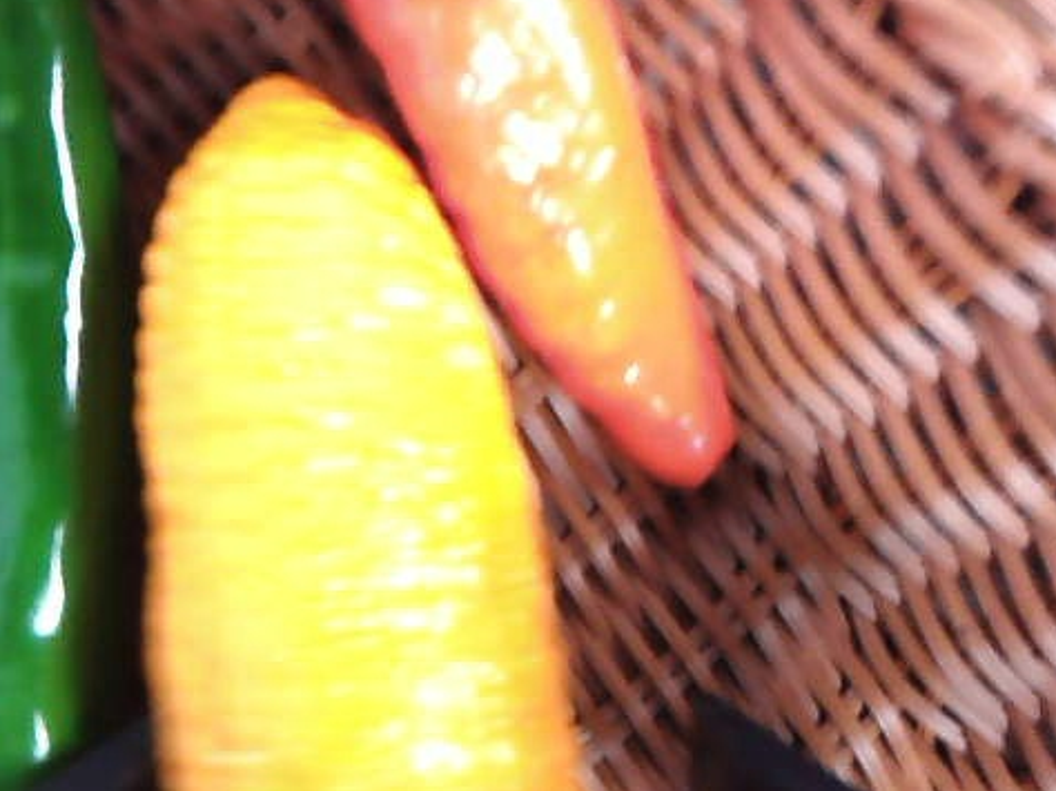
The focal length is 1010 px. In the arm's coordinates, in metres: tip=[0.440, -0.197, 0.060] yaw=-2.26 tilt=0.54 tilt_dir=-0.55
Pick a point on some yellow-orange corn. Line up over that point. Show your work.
Yellow-orange corn: at (348, 620)
Where the gripper would land: (450, 727)
Offset right in the image ≈ -0.007 m
Offset up in the image ≈ 0.012 m
Image right, in the arm's axes = (cos(yaw), sin(yaw)) = (cos(-2.26), sin(-2.26)) = (-0.636, -0.772)
Image up, in the arm's axes = (-sin(yaw), cos(yaw)) = (0.772, -0.636)
Move = offset right × image right + offset up × image up = -0.007 × (-0.636, -0.772) + 0.012 × (0.772, -0.636) = (0.014, -0.002) m
Goal = tip + move = (0.440, -0.197) + (0.014, -0.002) = (0.454, -0.199) m
Distance to move = √(0.014² + (-0.002)²) = 0.014 m
Lined up already (within 0.02 m)? 0.014 < 0.02, so yes
